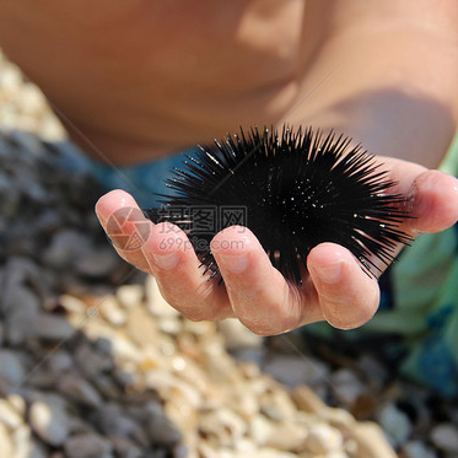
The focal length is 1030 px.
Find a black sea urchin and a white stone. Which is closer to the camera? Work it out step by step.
Black sea urchin: pixel (287, 198), depth ≈ 33.8 cm
White stone: pixel (50, 420), depth ≈ 42.8 cm
Compare the depths: 33.8 < 42.8
Closer to the camera: black sea urchin
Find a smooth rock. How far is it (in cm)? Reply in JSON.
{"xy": [296, 370], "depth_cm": 50.5}
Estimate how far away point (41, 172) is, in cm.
61.1
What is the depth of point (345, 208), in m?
0.34
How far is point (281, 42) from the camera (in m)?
0.48
